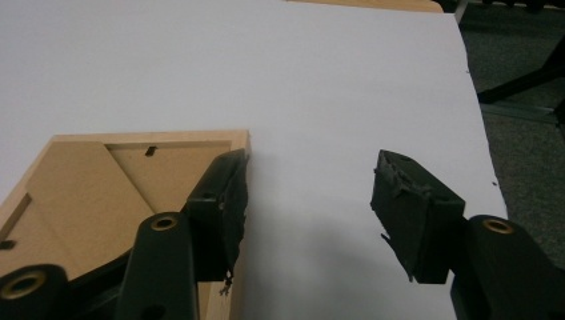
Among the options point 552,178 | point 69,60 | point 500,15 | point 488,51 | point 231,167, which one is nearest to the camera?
point 231,167

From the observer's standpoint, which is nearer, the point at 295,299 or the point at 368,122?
the point at 295,299

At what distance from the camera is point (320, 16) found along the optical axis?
0.347 m

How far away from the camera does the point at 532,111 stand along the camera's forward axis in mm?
1199

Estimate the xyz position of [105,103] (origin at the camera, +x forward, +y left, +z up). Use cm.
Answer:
(24.6, 15.0, 4.8)

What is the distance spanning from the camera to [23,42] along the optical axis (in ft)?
1.053

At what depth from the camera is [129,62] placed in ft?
0.945

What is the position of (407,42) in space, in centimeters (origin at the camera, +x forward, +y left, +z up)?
(30.3, -13.2, 12.4)

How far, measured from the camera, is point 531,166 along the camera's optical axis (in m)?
1.023

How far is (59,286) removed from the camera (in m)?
0.053

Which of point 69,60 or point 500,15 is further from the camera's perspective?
point 500,15

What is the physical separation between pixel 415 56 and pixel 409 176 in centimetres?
24.9

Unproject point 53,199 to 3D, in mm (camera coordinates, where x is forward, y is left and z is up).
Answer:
(153, 121, -21)

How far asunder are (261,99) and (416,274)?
0.195 m

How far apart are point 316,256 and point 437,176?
0.098 m

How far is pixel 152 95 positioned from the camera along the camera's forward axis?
25.2 cm

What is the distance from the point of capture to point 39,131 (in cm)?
22.5

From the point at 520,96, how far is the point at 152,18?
1511 mm

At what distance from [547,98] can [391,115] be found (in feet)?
4.909

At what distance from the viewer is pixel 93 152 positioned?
0.566 ft

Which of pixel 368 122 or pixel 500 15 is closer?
pixel 368 122

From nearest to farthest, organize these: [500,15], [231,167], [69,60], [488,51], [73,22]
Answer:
1. [231,167]
2. [69,60]
3. [73,22]
4. [488,51]
5. [500,15]

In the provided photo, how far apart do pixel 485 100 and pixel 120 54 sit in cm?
138.8
